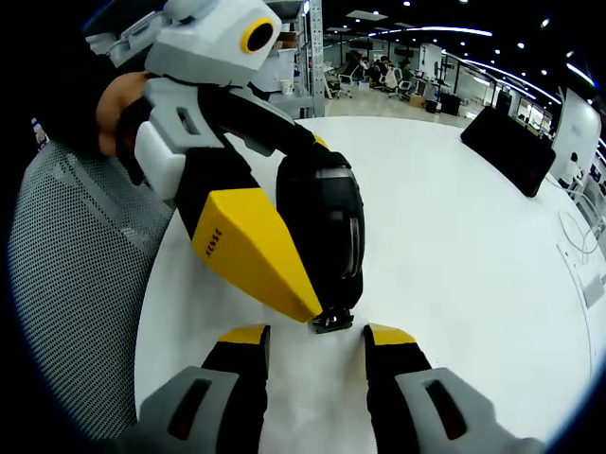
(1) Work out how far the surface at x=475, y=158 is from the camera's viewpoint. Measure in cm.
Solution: ~29.0 centimetres
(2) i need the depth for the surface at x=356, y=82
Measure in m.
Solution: ~3.856 metres
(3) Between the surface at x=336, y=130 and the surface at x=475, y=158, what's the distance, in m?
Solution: ~0.301 metres
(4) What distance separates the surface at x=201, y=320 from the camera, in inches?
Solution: ~5.1 inches
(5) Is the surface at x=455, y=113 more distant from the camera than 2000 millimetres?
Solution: Yes
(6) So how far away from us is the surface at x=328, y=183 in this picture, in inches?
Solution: ~3.5 inches
